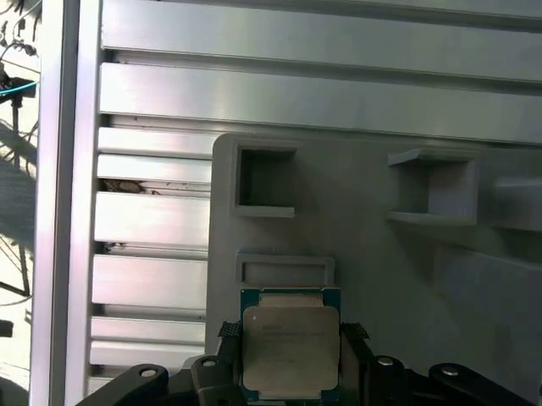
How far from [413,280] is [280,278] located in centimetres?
8.6

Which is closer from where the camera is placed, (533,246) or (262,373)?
(262,373)

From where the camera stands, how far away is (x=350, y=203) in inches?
8.09

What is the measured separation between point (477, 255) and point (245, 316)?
124 mm

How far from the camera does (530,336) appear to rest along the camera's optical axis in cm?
13.6

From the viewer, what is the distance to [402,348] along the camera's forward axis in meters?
0.21

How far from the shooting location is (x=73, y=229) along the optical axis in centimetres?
20.7

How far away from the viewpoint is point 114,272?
209mm

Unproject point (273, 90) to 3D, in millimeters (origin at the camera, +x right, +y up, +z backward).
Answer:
(1, 72, -207)

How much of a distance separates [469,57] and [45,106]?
10.47 inches

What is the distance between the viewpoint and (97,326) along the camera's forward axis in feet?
0.69

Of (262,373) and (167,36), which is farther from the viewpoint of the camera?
(167,36)

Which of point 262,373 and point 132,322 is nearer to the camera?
point 262,373

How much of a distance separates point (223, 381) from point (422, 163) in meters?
0.15

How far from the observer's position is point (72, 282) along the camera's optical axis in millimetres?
208

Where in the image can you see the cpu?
(290, 347)

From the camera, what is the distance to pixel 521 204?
0.19 meters

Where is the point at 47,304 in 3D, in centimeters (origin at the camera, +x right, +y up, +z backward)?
(-13.9, -6.1, -20.6)
